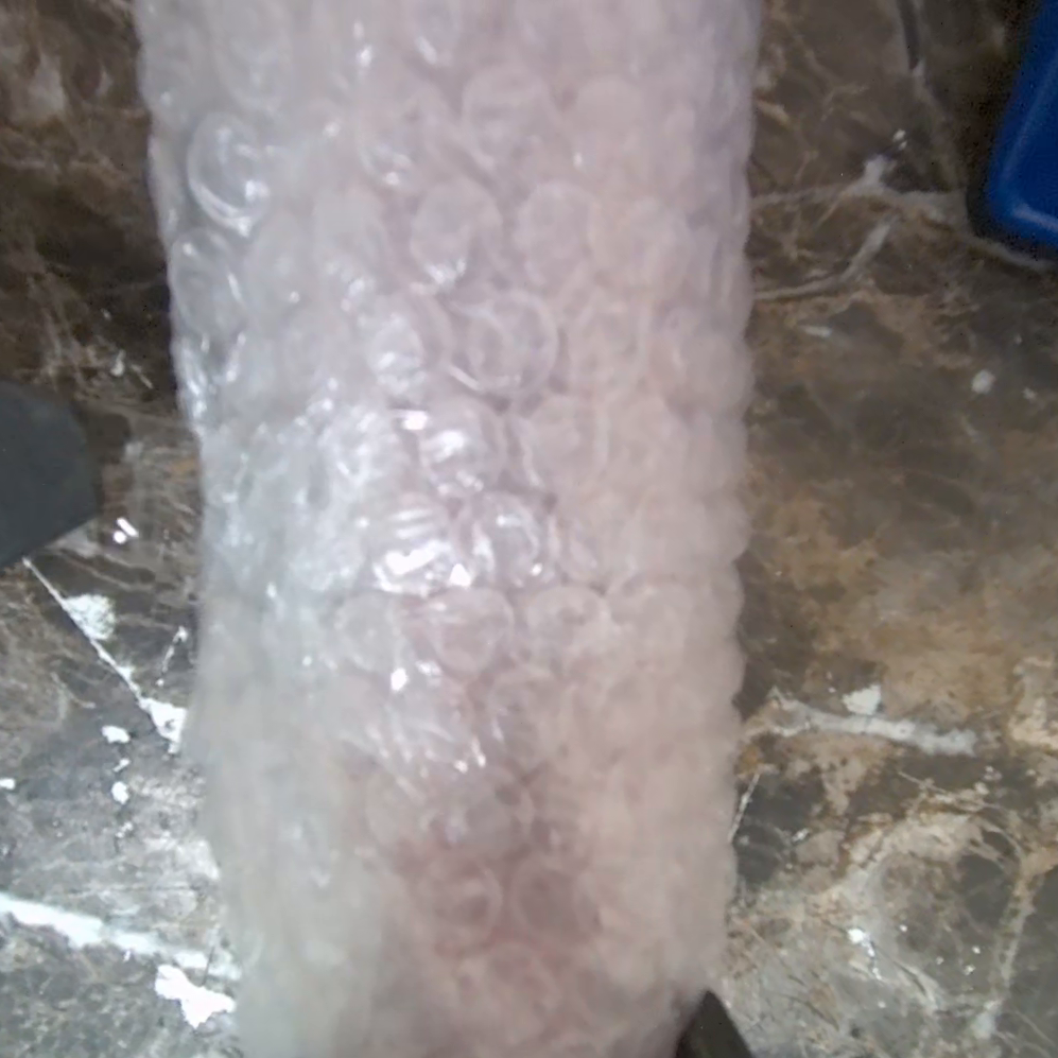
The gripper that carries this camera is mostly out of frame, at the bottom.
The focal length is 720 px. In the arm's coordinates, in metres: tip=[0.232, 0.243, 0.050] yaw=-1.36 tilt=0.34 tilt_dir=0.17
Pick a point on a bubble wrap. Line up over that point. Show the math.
Bubble wrap: at (454, 186)
Going straight down, the gripper lands at: (526, 872)
Offset right in the picture ≈ -0.008 m
Offset up in the picture ≈ 0.092 m
Picture right, in the arm's axes = (cos(yaw), sin(yaw)) = (cos(-1.36), sin(-1.36)) = (0.209, -0.978)
Picture up, in the arm's axes = (-sin(yaw), cos(yaw)) = (0.978, 0.209)
Move = offset right × picture right + offset up × picture up = -0.008 × (0.209, -0.978) + 0.092 × (0.978, 0.209) = (0.088, 0.027) m
Target = tip + move = (0.232, 0.243) + (0.088, 0.027) = (0.320, 0.270) m
Distance to move = √(0.088² + 0.027²) = 0.092 m
Lined up before moving (within 0.02 m)? 0.092 ≥ 0.02, so no
